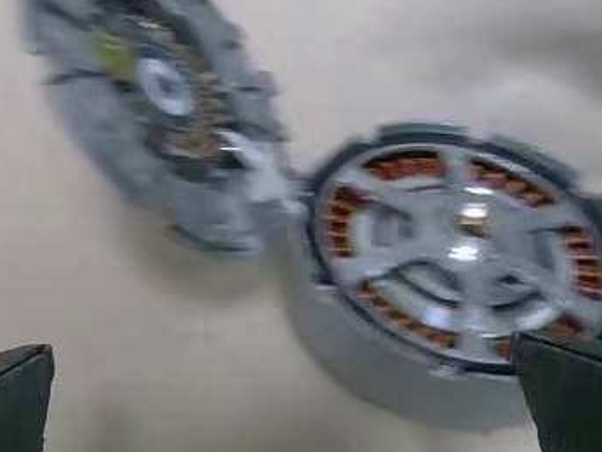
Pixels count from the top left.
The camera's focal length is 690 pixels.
**What is the distance between the camera and point column 190, row 332?
1. 843 millimetres
2. 174 millimetres
3. 384 millimetres**
2.

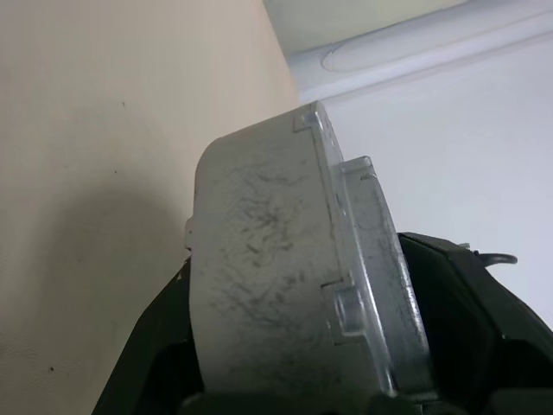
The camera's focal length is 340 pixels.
**What is the distance between the camera and point column 510, row 87?
1. 824 millimetres
2. 465 millimetres**
1.

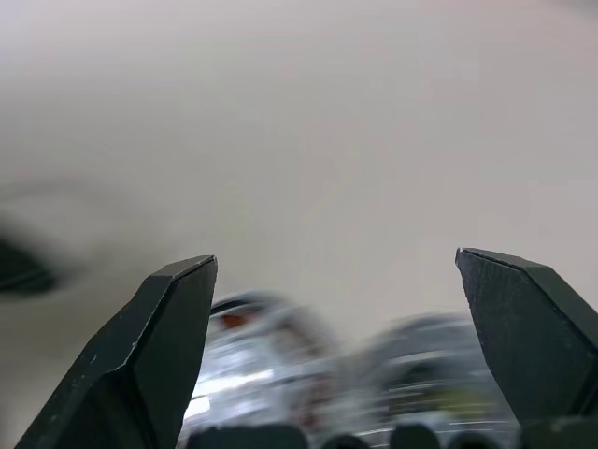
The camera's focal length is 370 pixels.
**What is the distance between the camera and point column 495, row 257?
1. 158 millimetres
2. 89 millimetres**
2.

